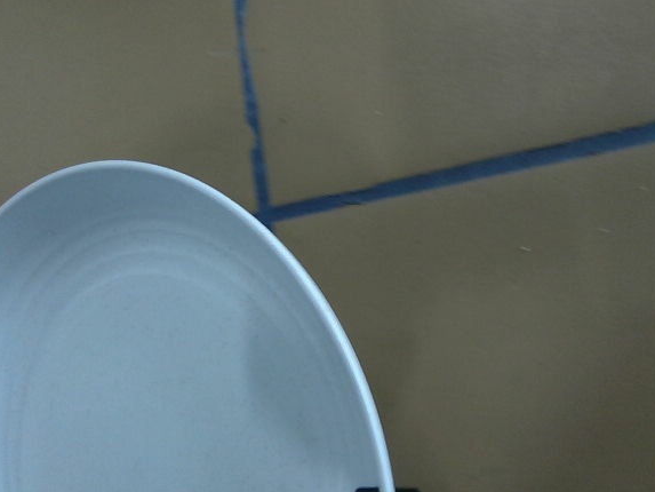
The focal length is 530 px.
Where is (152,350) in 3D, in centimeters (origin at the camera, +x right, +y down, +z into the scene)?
(-6.4, 3.8, 19.7)

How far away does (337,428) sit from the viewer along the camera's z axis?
162 millimetres

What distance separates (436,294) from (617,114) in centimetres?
12.8

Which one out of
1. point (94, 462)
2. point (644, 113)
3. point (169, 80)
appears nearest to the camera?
point (94, 462)

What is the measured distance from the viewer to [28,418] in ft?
0.712

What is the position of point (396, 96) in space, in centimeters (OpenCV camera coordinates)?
(4.0, -8.6, 30.2)

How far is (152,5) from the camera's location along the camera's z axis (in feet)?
1.240

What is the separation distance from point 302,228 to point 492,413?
5.82 inches

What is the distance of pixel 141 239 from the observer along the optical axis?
0.195 meters

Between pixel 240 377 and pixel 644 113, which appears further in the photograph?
pixel 644 113

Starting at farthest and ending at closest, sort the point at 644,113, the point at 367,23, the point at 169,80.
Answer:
the point at 169,80, the point at 367,23, the point at 644,113

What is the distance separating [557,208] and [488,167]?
41 mm

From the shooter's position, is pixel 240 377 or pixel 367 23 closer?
pixel 240 377

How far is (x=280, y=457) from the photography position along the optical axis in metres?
0.176

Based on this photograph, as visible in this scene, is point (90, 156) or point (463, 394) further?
point (90, 156)

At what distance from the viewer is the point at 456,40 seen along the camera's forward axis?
11.41 inches

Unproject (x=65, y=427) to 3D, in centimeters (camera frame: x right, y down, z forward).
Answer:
(-10.3, 7.1, 21.2)

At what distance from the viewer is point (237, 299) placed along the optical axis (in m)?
0.181

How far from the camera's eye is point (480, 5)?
0.937 ft

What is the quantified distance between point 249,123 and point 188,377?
19.5cm

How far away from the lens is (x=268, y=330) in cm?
17.6

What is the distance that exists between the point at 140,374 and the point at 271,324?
0.198 ft

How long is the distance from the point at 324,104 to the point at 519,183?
0.409 ft
